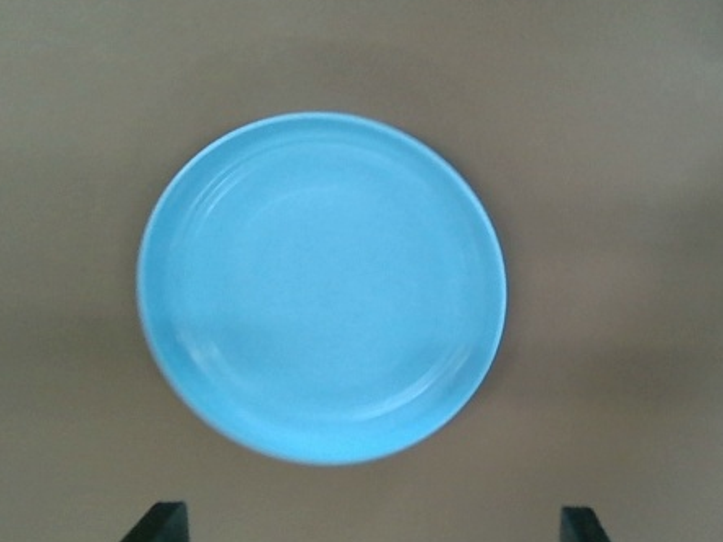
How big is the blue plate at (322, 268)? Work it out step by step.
True span ≈ 20.0 cm
Edge pixels: (137, 288), (505, 288)
Span in pixels = 505 − 137 = 368 px
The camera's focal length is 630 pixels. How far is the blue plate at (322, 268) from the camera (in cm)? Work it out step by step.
Distance = focal length × true span / span in pixels = 630 × 20.0 / 368 = 34.2 cm
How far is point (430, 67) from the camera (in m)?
0.332
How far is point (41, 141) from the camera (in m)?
0.338
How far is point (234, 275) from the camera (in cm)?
35.4
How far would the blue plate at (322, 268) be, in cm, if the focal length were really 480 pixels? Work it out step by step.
Distance = focal length × true span / span in pixels = 480 × 20.0 / 368 = 26.1 cm
